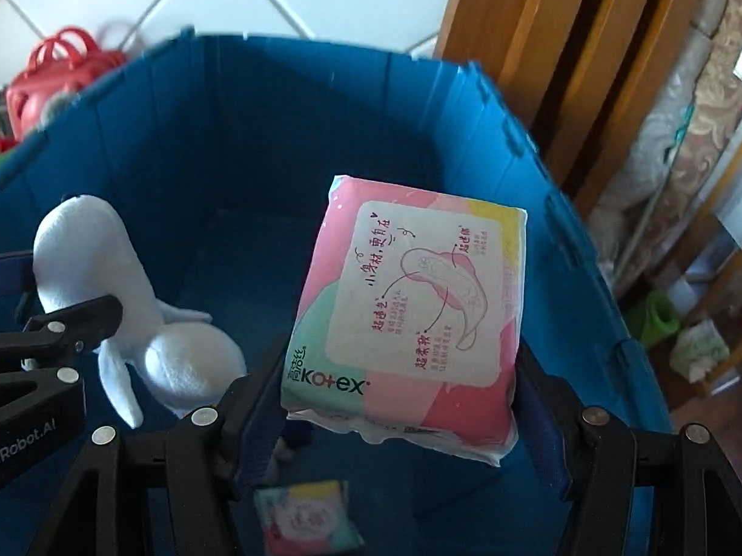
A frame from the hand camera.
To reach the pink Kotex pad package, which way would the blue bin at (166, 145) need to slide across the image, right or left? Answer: Right.
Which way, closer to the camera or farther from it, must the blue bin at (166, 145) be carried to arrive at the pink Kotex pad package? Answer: Closer.
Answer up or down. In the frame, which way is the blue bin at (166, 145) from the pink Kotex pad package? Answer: Up.
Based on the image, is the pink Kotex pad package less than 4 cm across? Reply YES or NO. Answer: NO.
